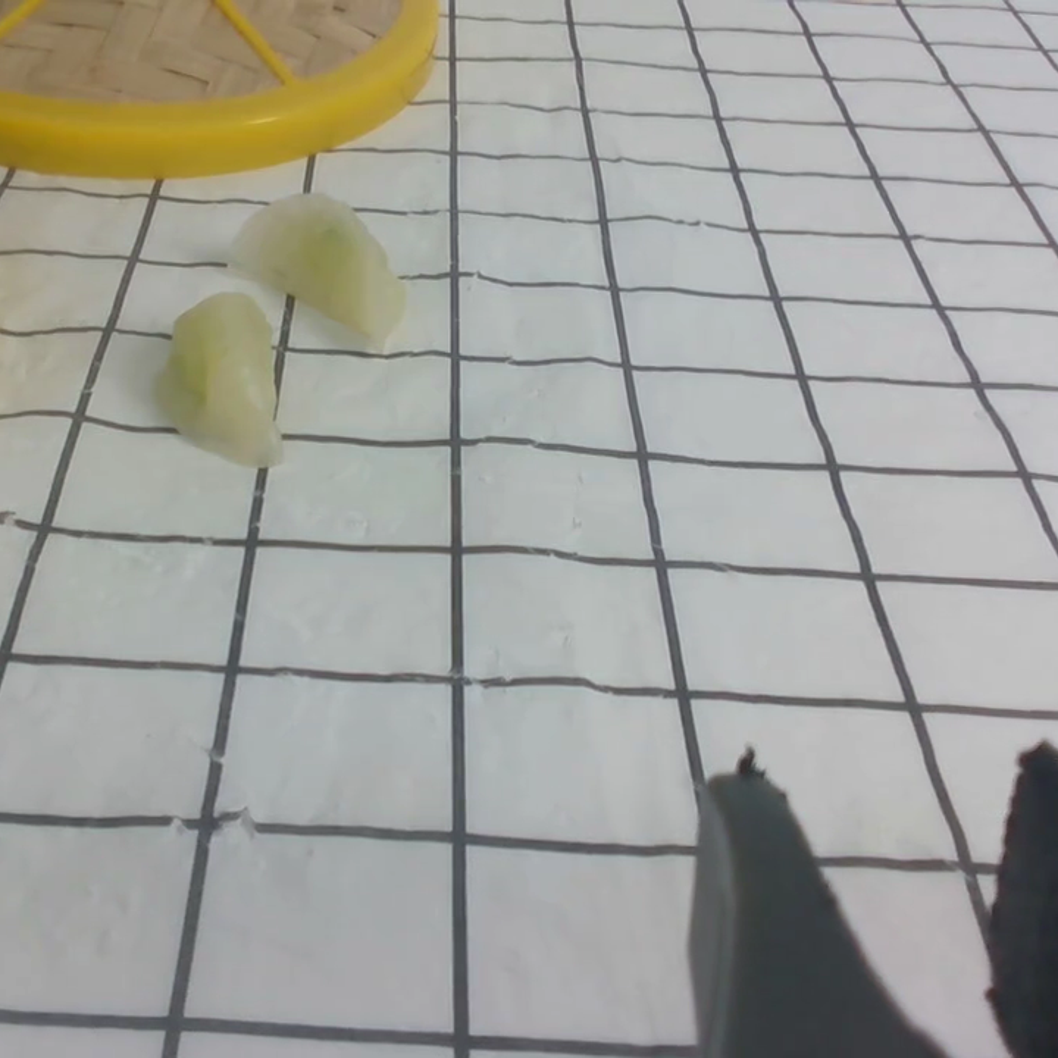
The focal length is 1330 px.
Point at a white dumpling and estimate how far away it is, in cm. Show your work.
Location: (306, 252)
Edge pixels: (253, 215), (404, 300)
Span in the image = √((404 - 253)² + (300 - 215)²) = 173 px
Actual span ≈ 5.0 cm
Distance = focal length · actual span / span in the image = 1330 · 5.0 / 173 = 38.4 cm
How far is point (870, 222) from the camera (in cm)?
43.9
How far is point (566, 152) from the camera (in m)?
0.467
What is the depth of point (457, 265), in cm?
40.8
